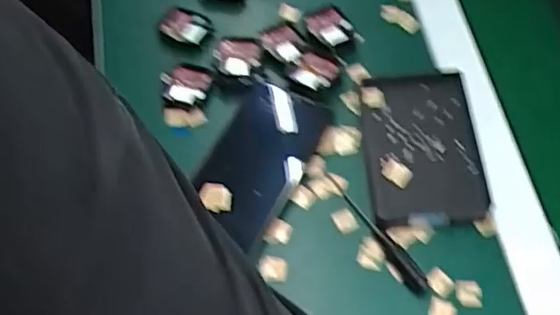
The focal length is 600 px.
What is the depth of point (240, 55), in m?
0.522
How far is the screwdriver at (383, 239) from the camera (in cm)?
46.8
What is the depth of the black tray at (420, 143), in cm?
49.3
